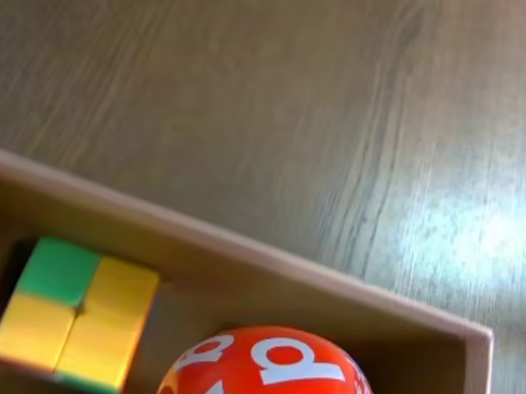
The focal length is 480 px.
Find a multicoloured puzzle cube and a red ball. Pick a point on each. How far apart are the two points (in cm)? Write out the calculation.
Multicoloured puzzle cube: pixel (68, 332), depth ≈ 18.6 cm
Red ball: pixel (263, 390), depth ≈ 8.3 cm
Gap across the image ≈ 7.7 cm
Depth gap = 18.6 - 8.3 = 10.3 cm
Straight-line distance = sqrt(gap across the image^2 + depth gap^2) = sqrt(7.7^2 + 10.3^2) = 12.9 cm
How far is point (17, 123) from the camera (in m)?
0.261
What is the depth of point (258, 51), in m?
0.321
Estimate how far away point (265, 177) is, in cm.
29.1
